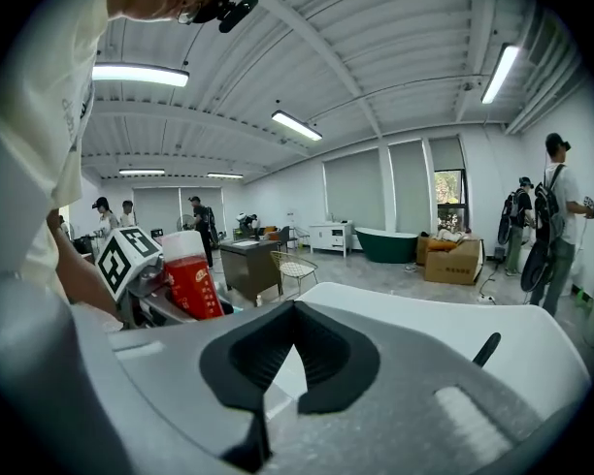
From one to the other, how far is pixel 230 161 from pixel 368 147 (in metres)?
3.69

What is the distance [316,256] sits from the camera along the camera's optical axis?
136.28 inches

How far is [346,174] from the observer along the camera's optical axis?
3345mm

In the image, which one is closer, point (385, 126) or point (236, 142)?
point (385, 126)

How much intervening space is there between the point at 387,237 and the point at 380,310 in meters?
2.04

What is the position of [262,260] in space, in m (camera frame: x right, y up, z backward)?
(-0.391, -0.260, -1.634)

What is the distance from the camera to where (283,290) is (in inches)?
78.11

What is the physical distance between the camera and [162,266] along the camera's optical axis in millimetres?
157

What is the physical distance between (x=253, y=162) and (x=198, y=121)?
104.42 inches

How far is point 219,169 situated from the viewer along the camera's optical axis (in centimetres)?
388.8

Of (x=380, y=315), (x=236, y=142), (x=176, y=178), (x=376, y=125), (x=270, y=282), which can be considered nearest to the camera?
(x=380, y=315)

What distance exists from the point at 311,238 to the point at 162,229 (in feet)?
15.96

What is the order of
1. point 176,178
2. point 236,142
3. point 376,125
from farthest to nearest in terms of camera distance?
point 176,178 → point 236,142 → point 376,125

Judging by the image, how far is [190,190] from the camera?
170.32 inches

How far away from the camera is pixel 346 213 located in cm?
351.6

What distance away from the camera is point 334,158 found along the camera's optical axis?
3402mm

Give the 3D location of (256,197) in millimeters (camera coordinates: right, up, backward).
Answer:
(-1524, 1526, -5333)

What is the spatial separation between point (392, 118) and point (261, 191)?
4461 mm

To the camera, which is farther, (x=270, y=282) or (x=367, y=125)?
(x=367, y=125)

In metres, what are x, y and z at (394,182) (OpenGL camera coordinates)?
(2.107, 1.170, -2.731)

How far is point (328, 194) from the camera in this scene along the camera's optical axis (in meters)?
3.72

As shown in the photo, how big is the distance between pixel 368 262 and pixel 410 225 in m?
1.24
